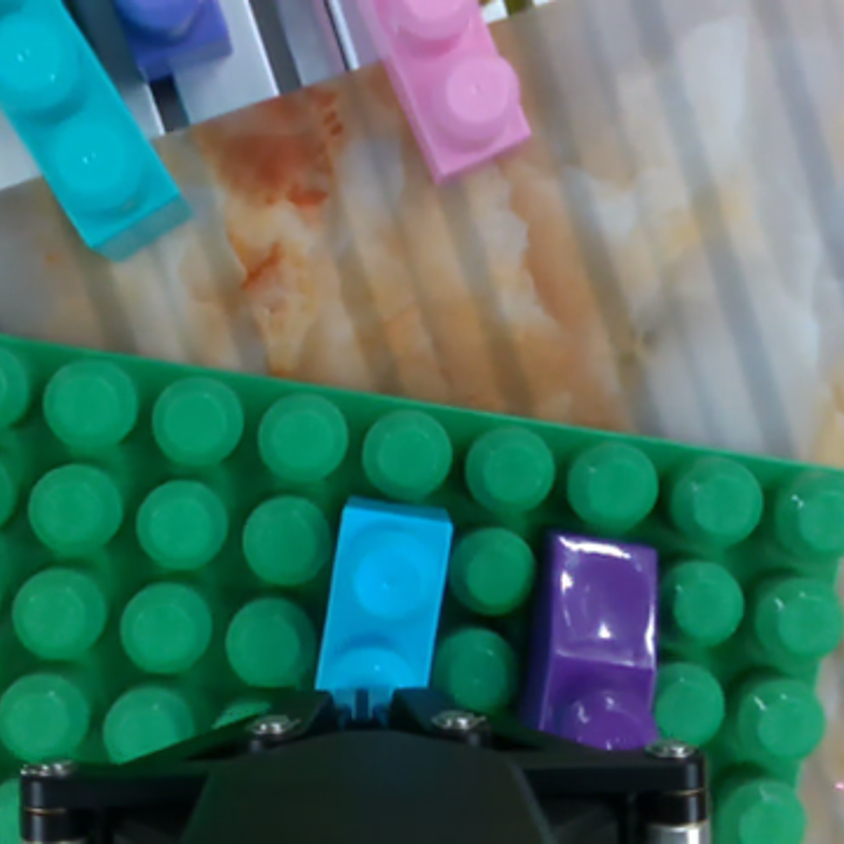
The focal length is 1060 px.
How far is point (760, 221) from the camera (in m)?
0.36
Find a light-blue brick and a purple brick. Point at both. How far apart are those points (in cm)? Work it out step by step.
Light-blue brick: pixel (380, 596), depth ≈ 28.7 cm
Purple brick: pixel (591, 638), depth ≈ 30.3 cm
Difference in the image plane ≈ 6.2 cm
Depth difference = 30.3 − 28.7 = 1.6 cm
Distance = √(difference in the image plane² + depth difference²) = √(6.2² + 1.6²) = 6.4 cm
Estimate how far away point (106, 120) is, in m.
0.31
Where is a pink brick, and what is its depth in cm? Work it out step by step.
Location: (448, 85)
Edges: (397, 92), (496, 48)
Size in pixels = √((496 − 397)² + (92 − 48)²) = 108 px
Actual size ≈ 3.3 cm
Distance from the camera = focal length × actual size ÷ size in pixels = 1060 × 3.3 ÷ 108 = 32.4 cm
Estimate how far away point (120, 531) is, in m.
0.33
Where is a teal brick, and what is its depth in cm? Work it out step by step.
Location: (57, 118)
Edges: (18, 136), (109, 78)
Size in pixels = √((109 − 18)² + (136 − 78)²) = 108 px
Actual size ≈ 3.1 cm
Distance from the camera = focal length × actual size ÷ size in pixels = 1060 × 3.1 ÷ 108 = 30.4 cm
